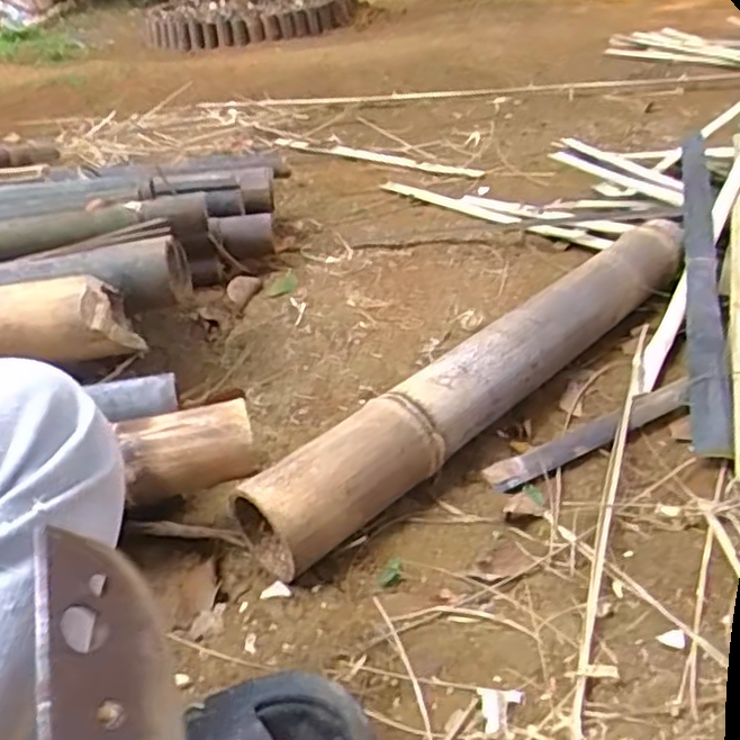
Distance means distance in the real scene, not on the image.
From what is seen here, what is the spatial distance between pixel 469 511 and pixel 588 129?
1.70 metres

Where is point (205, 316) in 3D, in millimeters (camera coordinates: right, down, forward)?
(-258, -84, 1151)

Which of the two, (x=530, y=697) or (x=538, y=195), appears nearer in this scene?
(x=530, y=697)

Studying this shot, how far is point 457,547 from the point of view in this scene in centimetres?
66.7

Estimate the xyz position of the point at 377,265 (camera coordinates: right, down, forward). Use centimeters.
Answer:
(1.3, -18.7, 131.8)

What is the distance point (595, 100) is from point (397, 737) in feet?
7.59

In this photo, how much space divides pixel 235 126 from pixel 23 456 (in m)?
2.24

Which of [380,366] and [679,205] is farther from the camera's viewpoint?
[679,205]

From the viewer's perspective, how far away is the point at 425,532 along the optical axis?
27.24 inches

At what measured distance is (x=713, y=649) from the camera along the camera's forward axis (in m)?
0.54

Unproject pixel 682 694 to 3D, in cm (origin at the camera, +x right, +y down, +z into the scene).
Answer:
(21.4, 22.2, 50.4)

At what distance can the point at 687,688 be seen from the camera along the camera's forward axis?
0.51 metres

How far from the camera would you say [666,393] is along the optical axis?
31.27 inches

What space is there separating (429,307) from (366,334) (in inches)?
4.59

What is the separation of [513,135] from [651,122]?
38.7 centimetres

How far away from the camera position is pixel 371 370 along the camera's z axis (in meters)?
0.98

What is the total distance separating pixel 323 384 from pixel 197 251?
43.1 centimetres

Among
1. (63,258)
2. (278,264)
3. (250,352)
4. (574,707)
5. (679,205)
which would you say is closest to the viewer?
(574,707)

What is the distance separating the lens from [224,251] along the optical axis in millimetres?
1239

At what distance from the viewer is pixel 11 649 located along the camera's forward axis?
315 millimetres

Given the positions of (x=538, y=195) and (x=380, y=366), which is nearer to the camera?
(x=380, y=366)

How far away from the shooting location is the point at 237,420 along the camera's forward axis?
63.9 centimetres

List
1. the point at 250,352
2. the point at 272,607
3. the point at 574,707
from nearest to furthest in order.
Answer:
1. the point at 574,707
2. the point at 272,607
3. the point at 250,352
